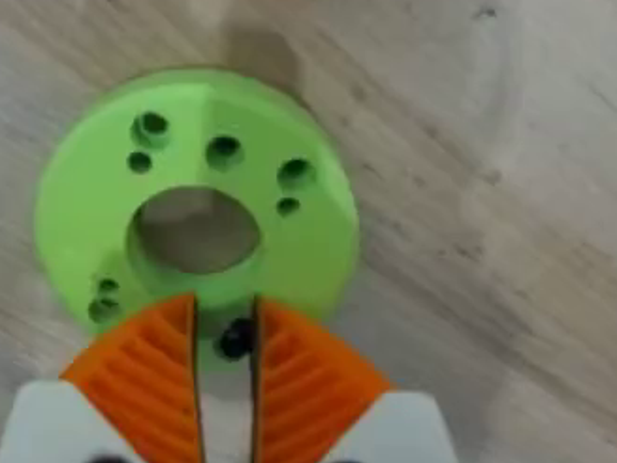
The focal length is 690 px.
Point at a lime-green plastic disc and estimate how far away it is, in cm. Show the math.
Location: (194, 128)
Edges: (38, 242), (343, 171)
Apparent size = √((343 - 38)² + (242 - 171)²) = 313 px
True size ≈ 8.4 cm
Distance from the camera = focal length × true size / apparent size = 690 × 8.4 / 313 = 18.5 cm
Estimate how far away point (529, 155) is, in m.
0.191
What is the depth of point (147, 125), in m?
0.179
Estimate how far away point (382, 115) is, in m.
0.186
